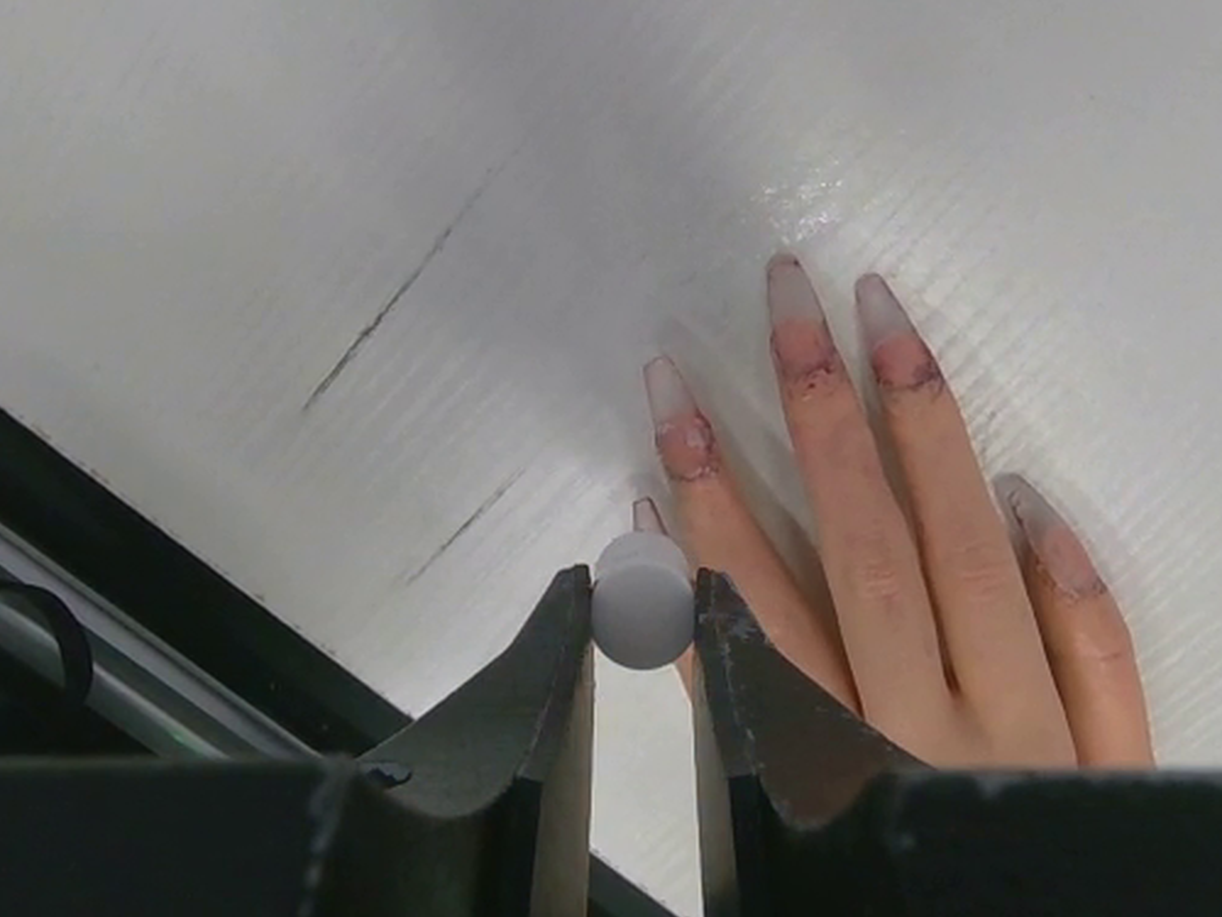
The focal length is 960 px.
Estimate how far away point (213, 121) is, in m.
0.175
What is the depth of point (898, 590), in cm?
17.5
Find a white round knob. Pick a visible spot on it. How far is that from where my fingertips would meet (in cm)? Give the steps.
Where the fingertips would meet: at (647, 592), depth ≈ 14.9 cm
White round knob: at (646, 605), depth ≈ 13.4 cm
Ahead = object depth − fingertip depth = 13.4 − 14.9 = -1.5 cm
Right of the fingertips ≈ 0.0 cm
Down from the fingertips ≈ 0.0 cm
Distance = √(ahead² + right² + down²) = √((-1.5)² + 0.0² + 0.0²) = 1.5 cm
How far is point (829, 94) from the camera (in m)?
0.172
